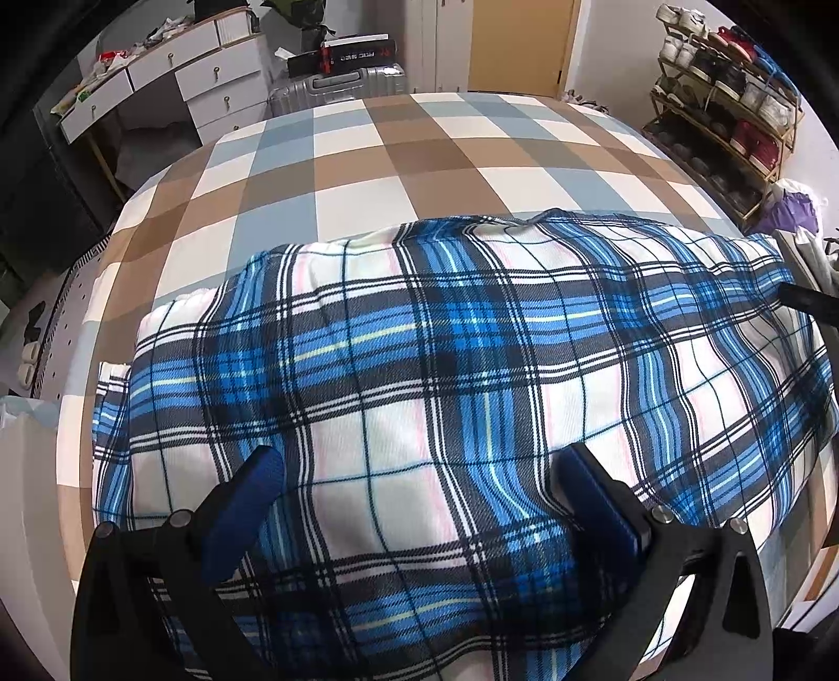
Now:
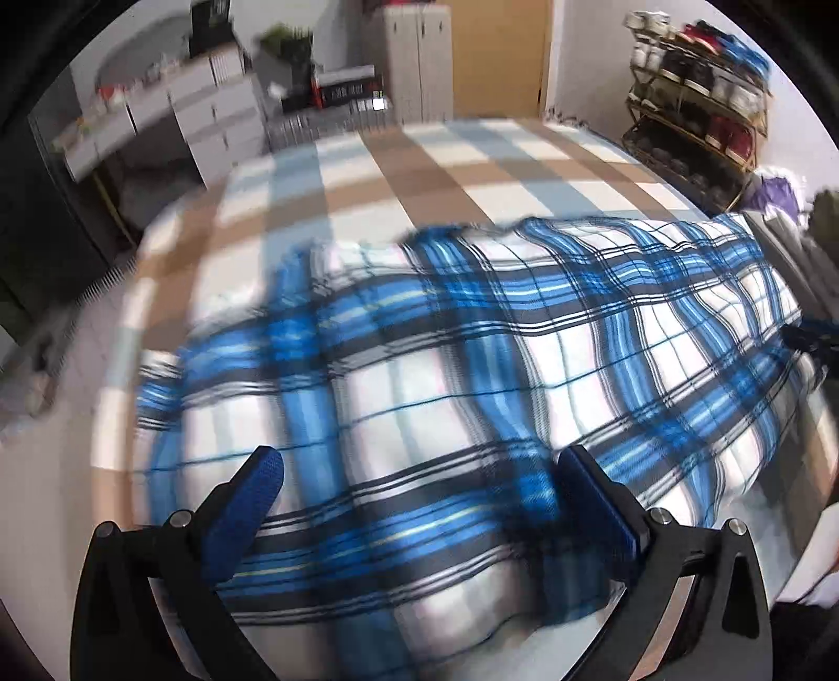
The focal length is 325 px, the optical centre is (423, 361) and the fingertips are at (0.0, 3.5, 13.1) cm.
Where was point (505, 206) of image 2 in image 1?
[526, 194]
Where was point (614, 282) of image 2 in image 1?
[651, 311]
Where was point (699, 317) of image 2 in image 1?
[740, 353]
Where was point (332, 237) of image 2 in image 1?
[314, 223]
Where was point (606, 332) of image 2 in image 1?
[637, 376]
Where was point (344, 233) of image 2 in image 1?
[328, 218]
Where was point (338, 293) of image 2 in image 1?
[300, 319]
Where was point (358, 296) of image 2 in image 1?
[326, 323]
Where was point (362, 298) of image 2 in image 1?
[330, 325]
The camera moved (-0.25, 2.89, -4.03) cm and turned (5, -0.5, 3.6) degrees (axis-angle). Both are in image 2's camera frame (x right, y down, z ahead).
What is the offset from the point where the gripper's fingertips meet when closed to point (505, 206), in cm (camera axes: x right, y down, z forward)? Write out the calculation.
In image 1: (526, 194)
Lens distortion: too large to triangulate
Estimated depth: about 28.1 cm
Right of the camera: about 7.9 cm
Down from the camera: about -14.9 cm
Offset = (right, down, depth) - fingertips = (7.9, -14.9, 28.1) - (0.0, 3.5, 13.1) = (7.9, -18.4, 15.0) cm
Between the fingers? no
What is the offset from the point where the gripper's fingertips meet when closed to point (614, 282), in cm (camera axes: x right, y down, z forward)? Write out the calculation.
In image 1: (651, 311)
Lens distortion: significant, but it mostly cancels in the depth
Corrected for the turn = (651, 311) rotated by (-5, 0.5, -3.6) degrees = (650, 325)
Shift in y = 325 - 282 = 43 px
Pixels from centre = 325 - 361 = -36 px
Depth = (focal length * move down - pixels from centre * move ahead) / shift = (325 * 2.89 - (-36) * (-4.03)) / 43 = (939.25 - 145.08) / 43 = 794.17 / 43 = 18.5 cm
Right of the camera: about 12.8 cm
Down from the camera: about -5.3 cm
Offset = (right, down, depth) - fingertips = (12.8, -5.3, 18.5) - (0.0, 3.5, 13.1) = (12.8, -8.8, 5.4) cm
Between the fingers? no
